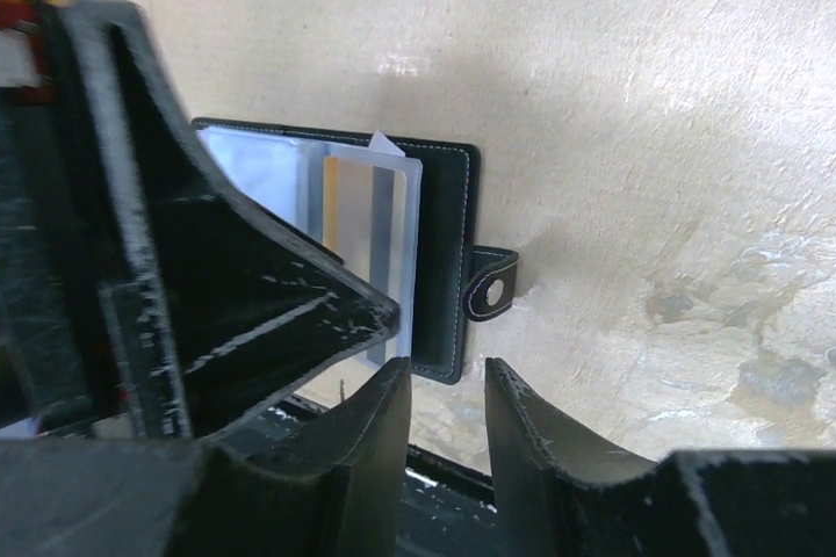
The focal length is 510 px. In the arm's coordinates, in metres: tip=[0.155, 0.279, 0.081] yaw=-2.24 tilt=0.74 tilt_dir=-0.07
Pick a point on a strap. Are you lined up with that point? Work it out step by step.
Strap: pixel (488, 290)
Going straight down, the gripper lands at: (523, 315)
Offset right in the picture ≈ -0.007 m
Offset up in the picture ≈ 0.014 m
Picture right, in the arm's axes = (cos(yaw), sin(yaw)) = (cos(-2.24), sin(-2.24)) = (-0.620, -0.784)
Picture up, in the arm's axes = (-sin(yaw), cos(yaw)) = (0.784, -0.620)
Move = offset right × picture right + offset up × picture up = -0.007 × (-0.620, -0.784) + 0.014 × (0.784, -0.620) = (0.015, -0.003) m
Goal = tip + move = (0.155, 0.279) + (0.015, -0.003) = (0.170, 0.276) m
Distance to move = √(0.015² + (-0.003)²) = 0.015 m
Lined up (within 0.02 m)? 0.015 < 0.02, so yes
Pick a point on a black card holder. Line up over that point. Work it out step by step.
Black card holder: pixel (454, 258)
Going straight down, the gripper lands at: (523, 315)
Offset right in the picture ≈ -0.028 m
Offset up in the picture ≈ 0.022 m
Picture right, in the arm's axes = (cos(yaw), sin(yaw)) = (cos(-2.24), sin(-2.24)) = (-0.620, -0.784)
Picture up, in the arm's axes = (-sin(yaw), cos(yaw)) = (0.784, -0.620)
Move = offset right × picture right + offset up × picture up = -0.028 × (-0.620, -0.784) + 0.022 × (0.784, -0.620) = (0.035, 0.008) m
Goal = tip + move = (0.155, 0.279) + (0.035, 0.008) = (0.190, 0.287) m
Distance to move = √(0.035² + 0.008²) = 0.036 m
Lined up to begin with (within 0.02 m)? 0.036 ≥ 0.02, so no
